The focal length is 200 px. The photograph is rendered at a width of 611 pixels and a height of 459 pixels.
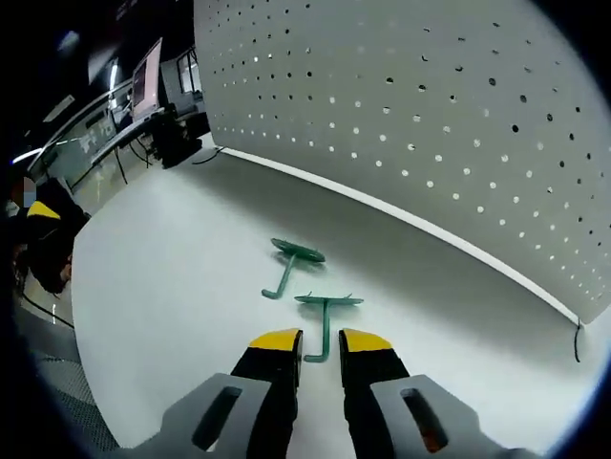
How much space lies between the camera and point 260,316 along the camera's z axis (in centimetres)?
13.1

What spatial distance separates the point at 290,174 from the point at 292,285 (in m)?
0.158

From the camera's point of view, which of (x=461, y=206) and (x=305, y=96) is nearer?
(x=461, y=206)

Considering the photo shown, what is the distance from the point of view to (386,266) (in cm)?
15.7

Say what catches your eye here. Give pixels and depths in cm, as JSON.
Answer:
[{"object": "worktop", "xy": [172, 286], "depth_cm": 14.3}]

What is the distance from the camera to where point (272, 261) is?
6.41 inches

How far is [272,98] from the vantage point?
18.9 cm

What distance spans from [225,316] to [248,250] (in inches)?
2.47

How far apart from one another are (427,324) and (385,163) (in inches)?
5.50

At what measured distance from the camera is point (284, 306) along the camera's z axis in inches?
5.35

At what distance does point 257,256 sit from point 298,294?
0.165 feet

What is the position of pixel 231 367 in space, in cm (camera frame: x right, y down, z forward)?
(-5.7, 8.8, 10.3)

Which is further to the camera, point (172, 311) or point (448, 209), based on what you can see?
point (448, 209)

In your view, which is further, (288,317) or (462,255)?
(462,255)

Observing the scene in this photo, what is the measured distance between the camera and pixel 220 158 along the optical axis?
30.9 cm

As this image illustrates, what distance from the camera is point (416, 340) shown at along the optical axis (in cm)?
11.4

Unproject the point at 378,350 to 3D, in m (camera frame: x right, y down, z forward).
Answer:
(0.028, 0.053, 0.078)

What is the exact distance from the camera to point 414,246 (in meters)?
0.170
